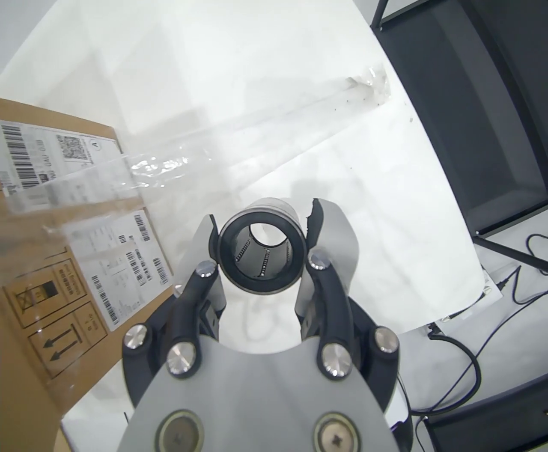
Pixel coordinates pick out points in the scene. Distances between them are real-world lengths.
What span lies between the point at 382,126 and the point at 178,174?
229mm

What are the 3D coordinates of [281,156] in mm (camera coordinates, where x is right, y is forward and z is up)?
(16, 219, 67)

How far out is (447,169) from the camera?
0.639m

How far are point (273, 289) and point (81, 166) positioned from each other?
0.733 feet

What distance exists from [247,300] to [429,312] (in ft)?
0.691

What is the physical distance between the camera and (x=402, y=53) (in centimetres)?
60.0

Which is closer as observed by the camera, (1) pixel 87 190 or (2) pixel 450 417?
(1) pixel 87 190

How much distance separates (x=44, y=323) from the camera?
12.4cm

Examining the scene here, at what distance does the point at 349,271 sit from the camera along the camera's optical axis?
0.283 feet

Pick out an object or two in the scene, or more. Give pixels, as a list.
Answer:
- steel linear bearing (262, 243)

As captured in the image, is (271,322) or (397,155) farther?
(271,322)

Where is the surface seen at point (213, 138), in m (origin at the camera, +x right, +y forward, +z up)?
(-0.059, 0.230, 0.091)

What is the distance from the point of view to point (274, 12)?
194mm

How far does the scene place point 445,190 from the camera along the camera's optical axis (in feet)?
0.630

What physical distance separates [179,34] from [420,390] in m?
1.360

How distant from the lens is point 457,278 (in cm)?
20.2

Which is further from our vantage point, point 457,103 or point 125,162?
point 457,103

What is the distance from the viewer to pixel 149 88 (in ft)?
0.766
